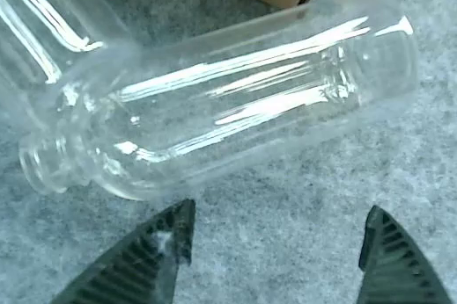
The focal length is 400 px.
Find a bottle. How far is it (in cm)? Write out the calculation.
Location: (177, 115)
Edges: (20, 148), (415, 57)
Size in pixels = √((415 - 20)² + (148 - 57)²) = 405 px
Actual size ≈ 14.2 cm
Depth = focal length · actual size / size in pixels = 400 · 14.2 / 405 = 14.0 cm
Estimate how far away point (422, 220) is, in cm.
14.1
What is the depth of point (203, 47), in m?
0.140
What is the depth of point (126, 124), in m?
0.131
